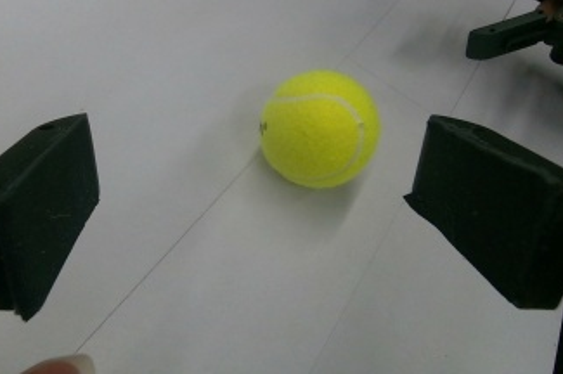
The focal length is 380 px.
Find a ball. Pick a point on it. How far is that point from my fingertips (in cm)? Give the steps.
Where the fingertips would meet: at (248, 150), depth ≈ 10.8 cm
Ball: at (319, 128), depth ≈ 18.7 cm
Forward = object depth - fingertip depth = 18.7 - 10.8 = 7.9 cm
Right of the fingertips ≈ 3.9 cm
Down from the fingertips ≈ -1.4 cm
Total distance = √(forward² + right² + down²) = √(7.9² + 3.9² + (-1.4)²) = 8.9 cm
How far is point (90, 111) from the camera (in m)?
0.233
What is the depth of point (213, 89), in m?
0.261
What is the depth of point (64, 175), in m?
0.083
